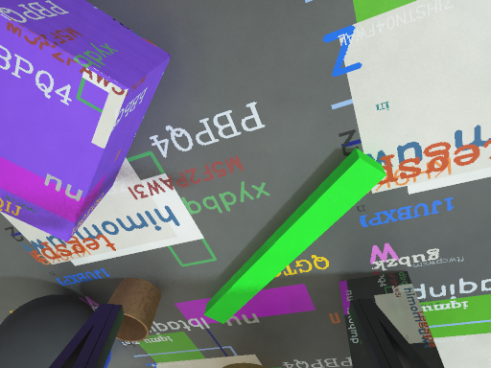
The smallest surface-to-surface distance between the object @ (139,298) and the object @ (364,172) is 32 mm.
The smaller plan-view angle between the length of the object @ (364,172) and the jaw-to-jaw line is 59°.
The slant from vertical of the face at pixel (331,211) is 90°.
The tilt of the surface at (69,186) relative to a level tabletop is 0°.
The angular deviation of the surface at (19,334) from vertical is 16°.
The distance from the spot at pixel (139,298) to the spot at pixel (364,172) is 158 mm.
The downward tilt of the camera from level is 55°.
